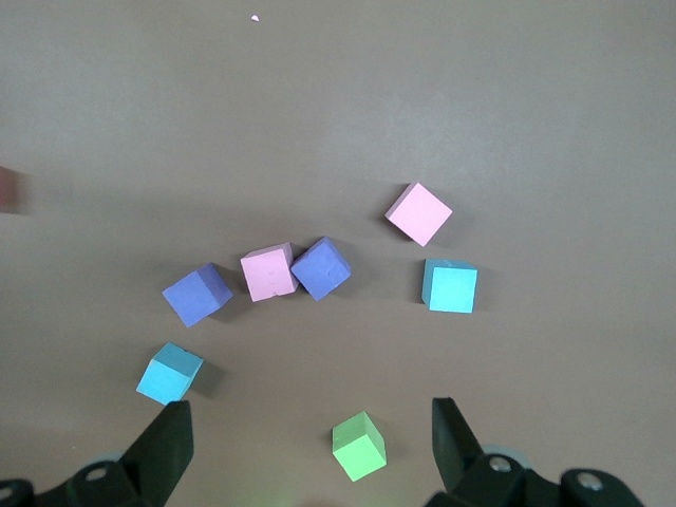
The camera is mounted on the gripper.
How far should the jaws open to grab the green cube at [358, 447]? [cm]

8.1 centimeters

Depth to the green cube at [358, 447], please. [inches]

23.6 inches

